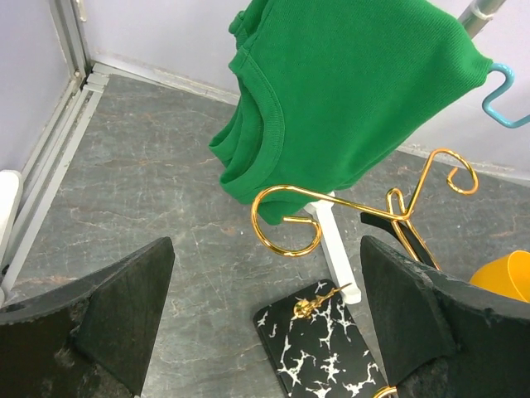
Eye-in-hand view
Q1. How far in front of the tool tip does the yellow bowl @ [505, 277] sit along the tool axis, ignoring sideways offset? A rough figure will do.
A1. about 4 in

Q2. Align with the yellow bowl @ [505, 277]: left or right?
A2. right

